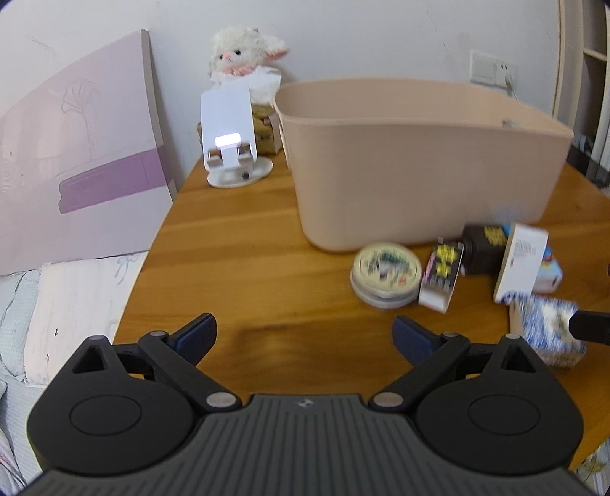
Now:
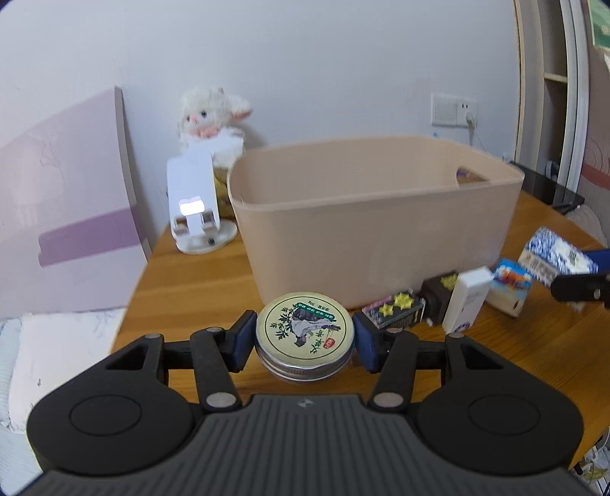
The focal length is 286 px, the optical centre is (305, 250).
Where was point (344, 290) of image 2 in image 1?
[394, 224]
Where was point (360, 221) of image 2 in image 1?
[419, 147]
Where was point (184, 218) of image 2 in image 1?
[218, 150]
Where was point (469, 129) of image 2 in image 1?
[507, 90]
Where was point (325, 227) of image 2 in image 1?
[384, 149]
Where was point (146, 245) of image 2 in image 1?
[172, 186]
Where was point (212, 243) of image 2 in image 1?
[246, 178]
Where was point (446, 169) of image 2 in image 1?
[492, 118]
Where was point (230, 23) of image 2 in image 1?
out of view
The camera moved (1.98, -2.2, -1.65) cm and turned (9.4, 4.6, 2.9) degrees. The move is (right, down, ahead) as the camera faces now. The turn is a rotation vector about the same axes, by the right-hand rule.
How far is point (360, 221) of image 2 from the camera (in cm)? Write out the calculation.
In image 1: (419, 147)
Lens distortion: too large to triangulate
Depth ≈ 20.1 cm
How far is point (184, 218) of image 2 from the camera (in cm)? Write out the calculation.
In image 1: (218, 150)
Lens distortion: too large to triangulate
Depth ≈ 35.0 cm
